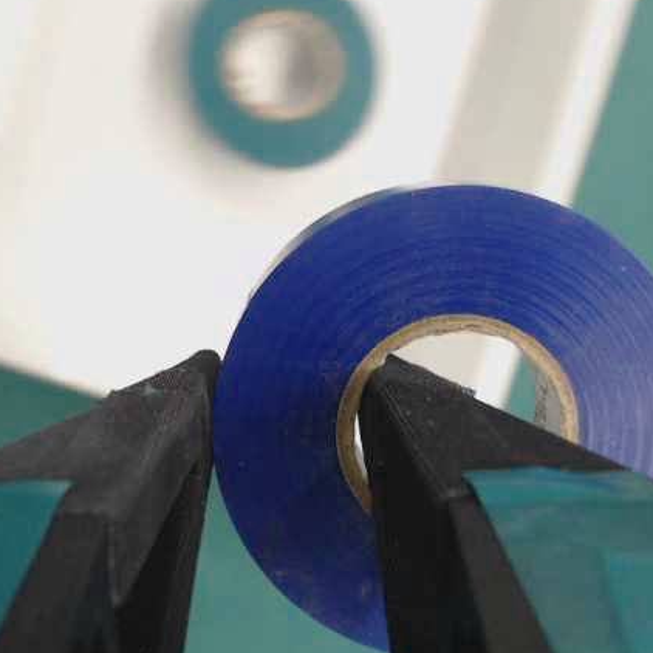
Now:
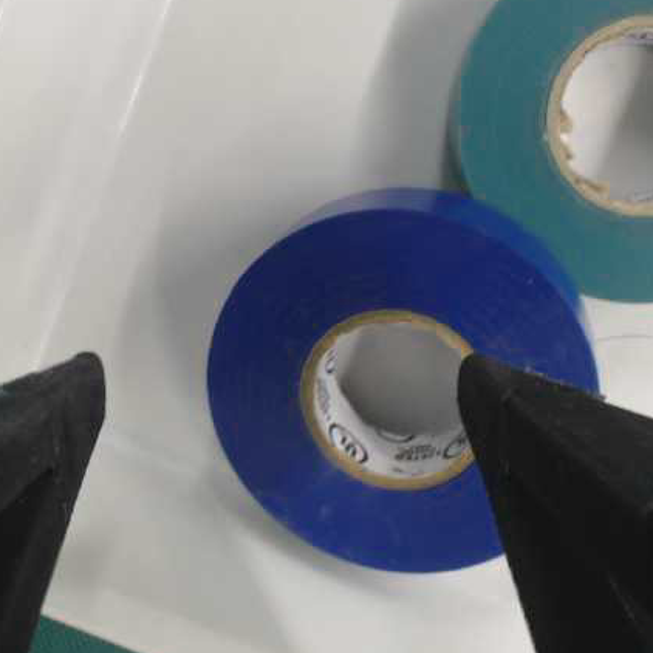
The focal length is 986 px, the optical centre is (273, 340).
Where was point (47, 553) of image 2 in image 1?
on the gripper
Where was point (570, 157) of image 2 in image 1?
[249, 91]
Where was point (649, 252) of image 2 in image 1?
[296, 140]
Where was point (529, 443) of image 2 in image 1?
on the gripper
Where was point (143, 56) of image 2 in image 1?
[14, 53]
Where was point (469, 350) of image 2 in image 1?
moved
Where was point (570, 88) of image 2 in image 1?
[255, 56]
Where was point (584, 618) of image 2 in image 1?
on the gripper
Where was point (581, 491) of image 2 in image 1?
on the gripper
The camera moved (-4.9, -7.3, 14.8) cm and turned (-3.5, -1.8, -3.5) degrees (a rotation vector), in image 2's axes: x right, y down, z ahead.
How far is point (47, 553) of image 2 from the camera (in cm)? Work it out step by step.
Match in image 1: it moves with the camera, so can't triangulate
Depth by eye ~ 13.9 cm
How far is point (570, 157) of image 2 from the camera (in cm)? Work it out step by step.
Match in image 1: (249, 91)
Lens distortion: small
Corrected for the turn = (249, 91) rotated by (3.5, 1.8, 3.5) degrees = (297, 26)
Parallax in x = 297 - 570 = -273 px
Pixels from centre = 297 - 273 = 24 px
Depth = (focal length * move right - pixels from centre * move ahead) / parallax = (986 * (-4.9) - 24 * 14.8) / (-273) = (-4831.4 - 355.2) / (-273) = -5186.6 / (-273) = 19.0 cm
